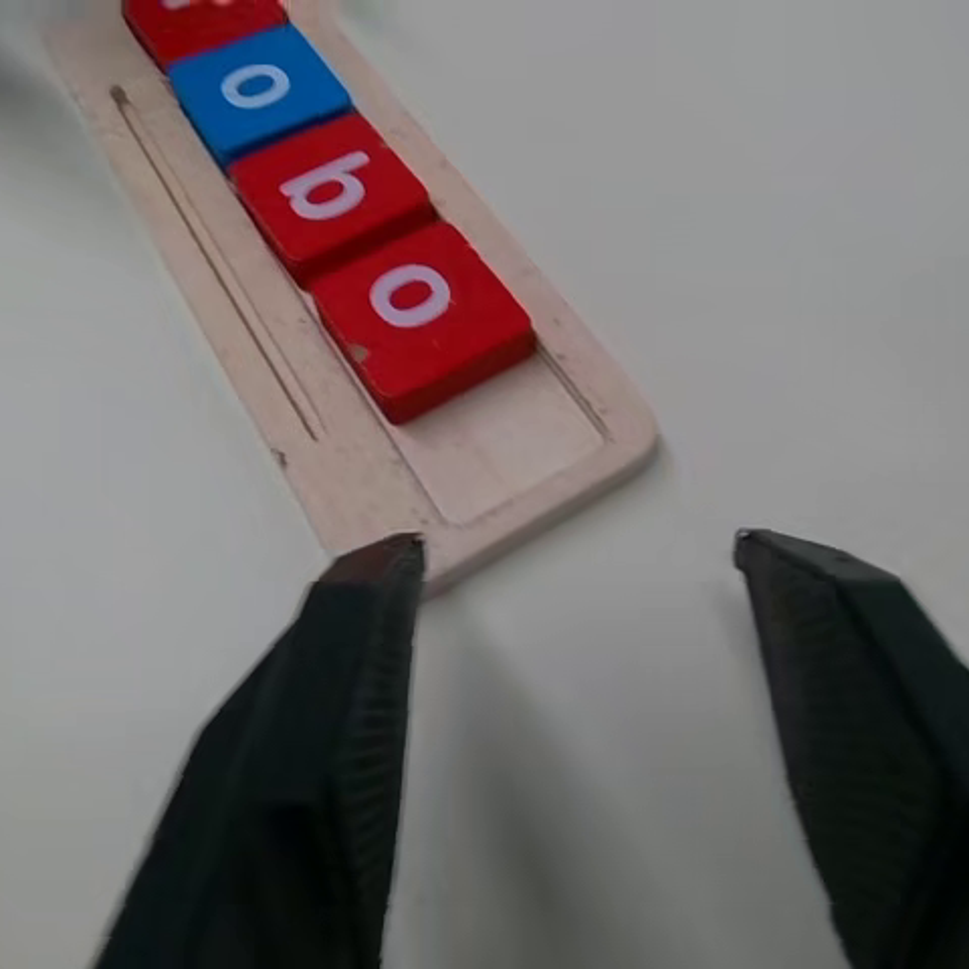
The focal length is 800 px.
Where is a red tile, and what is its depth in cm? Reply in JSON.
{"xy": [420, 317], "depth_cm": 13.7}
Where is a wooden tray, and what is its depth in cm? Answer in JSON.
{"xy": [479, 473], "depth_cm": 13.1}
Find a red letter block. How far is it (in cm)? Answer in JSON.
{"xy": [186, 39], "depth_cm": 16.9}
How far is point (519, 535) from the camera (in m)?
0.128
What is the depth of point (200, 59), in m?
0.165
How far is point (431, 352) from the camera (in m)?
0.134
